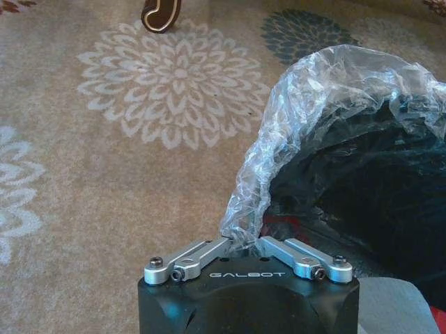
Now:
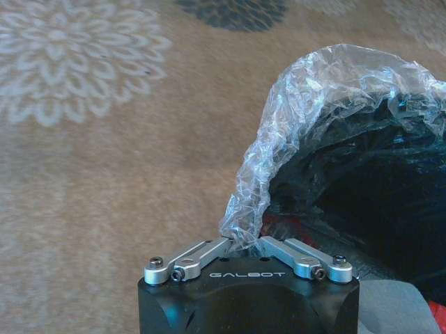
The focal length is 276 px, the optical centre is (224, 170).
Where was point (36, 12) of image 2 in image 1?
[167, 54]
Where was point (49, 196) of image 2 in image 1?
[167, 209]
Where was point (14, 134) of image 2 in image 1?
[144, 152]
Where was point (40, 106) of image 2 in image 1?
[165, 131]
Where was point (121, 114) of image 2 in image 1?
[227, 147]
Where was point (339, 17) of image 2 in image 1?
hidden
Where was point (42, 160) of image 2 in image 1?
[164, 177]
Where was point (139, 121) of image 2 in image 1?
[241, 155]
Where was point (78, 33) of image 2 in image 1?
[196, 73]
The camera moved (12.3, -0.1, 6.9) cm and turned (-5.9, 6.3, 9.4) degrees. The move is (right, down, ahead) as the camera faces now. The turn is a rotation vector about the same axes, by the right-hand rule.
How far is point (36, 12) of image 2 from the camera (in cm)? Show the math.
Match in image 1: (167, 54)
Lens distortion: small
Without the rotation = (167, 54) rotated by (5.9, -6.3, -9.4) degrees = (108, 29)
Shift in x = 108 - 36 = 72 px
Pixels from centre = 108 - 224 = -116 px
Depth = (focal length * move right - pixels from centre * move ahead) / shift = (276 * 12.3 - (-116) * 6.9) / 72 = (3394.8 - (-800.4)) / 72 = 4195.2 / 72 = 58.3 cm
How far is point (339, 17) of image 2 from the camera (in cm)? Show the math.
Match in image 1: hidden, so can't triangulate
Estimated depth: about 85.9 cm
